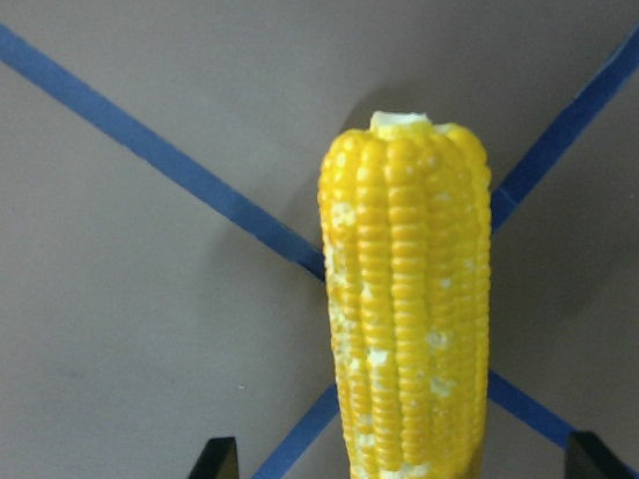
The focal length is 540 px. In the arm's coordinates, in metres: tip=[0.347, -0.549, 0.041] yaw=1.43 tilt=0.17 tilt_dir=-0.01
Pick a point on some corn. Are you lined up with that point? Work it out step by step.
Corn: pixel (404, 206)
Spot straight below the gripper: (396, 446)
Offset right in the image ≈ 0.001 m
Offset up in the image ≈ 0.074 m
Image right, in the arm's axes = (cos(yaw), sin(yaw)) = (cos(1.43), sin(1.43)) = (0.140, 0.990)
Image up, in the arm's axes = (-sin(yaw), cos(yaw)) = (-0.990, 0.140)
Move = offset right × image right + offset up × image up = 0.001 × (0.140, 0.990) + 0.074 × (-0.990, 0.140) = (-0.073, 0.011) m
New position = tip + move = (0.347, -0.549) + (-0.073, 0.011) = (0.274, -0.538) m
Length of the move = √((-0.073)² + 0.011²) = 0.074 m
Lined up (within 0.02 m)? 0.074 ≥ 0.02, so no
